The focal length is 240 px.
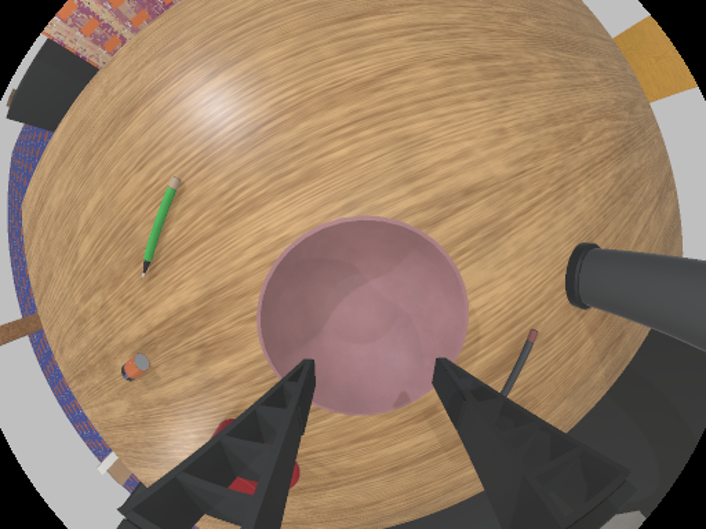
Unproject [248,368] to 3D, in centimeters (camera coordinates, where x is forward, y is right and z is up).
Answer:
(22.3, -11.0, -11.0)

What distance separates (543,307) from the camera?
0.747 ft

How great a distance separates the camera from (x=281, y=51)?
187mm

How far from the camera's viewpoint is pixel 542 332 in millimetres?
231

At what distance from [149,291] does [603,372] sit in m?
0.75

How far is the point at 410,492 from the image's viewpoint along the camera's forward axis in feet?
0.84

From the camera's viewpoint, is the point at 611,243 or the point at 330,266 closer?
the point at 330,266

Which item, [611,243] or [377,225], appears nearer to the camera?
[377,225]

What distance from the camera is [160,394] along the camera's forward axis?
0.23m

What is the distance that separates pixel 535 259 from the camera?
0.724ft

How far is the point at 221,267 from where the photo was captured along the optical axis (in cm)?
21.1

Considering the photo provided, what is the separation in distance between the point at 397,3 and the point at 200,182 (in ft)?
1.11

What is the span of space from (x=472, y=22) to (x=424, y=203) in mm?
300

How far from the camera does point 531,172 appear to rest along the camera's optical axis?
0.690ft

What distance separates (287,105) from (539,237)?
12.05 inches

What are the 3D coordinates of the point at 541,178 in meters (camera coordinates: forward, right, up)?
(0.211, 0.221, 0.101)

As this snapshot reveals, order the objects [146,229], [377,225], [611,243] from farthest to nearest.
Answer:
[611,243], [146,229], [377,225]
